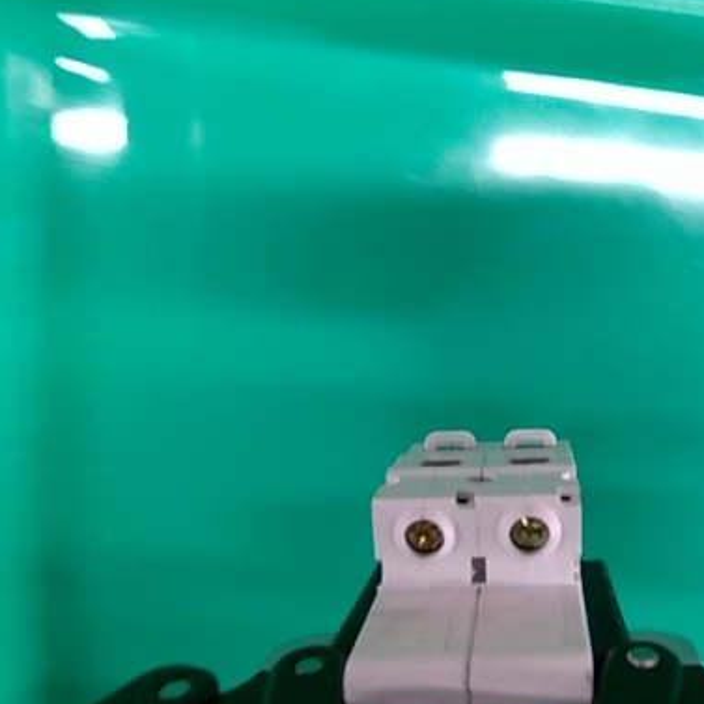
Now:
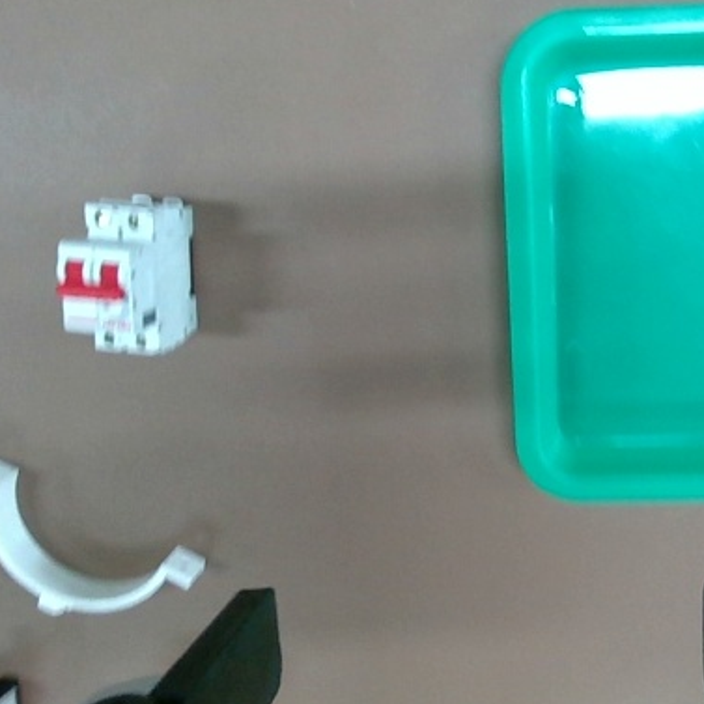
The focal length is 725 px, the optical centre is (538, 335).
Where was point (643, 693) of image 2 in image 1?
out of view
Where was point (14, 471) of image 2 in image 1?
out of view
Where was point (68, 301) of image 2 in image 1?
out of view
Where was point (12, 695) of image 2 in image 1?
out of view
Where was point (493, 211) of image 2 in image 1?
out of view
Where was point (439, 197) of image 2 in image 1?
out of view
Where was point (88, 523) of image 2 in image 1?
out of view
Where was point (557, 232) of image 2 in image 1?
[28, 353]
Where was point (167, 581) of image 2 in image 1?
out of view
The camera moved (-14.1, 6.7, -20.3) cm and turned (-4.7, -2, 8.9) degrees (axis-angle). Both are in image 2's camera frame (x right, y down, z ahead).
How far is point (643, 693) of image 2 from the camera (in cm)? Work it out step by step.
In image 1: out of view, so can't triangulate
Estimated depth ≈ 48.8 cm
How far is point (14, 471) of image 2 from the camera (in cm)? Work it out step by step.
In image 1: out of view, so can't triangulate
Estimated depth ≈ 45.5 cm
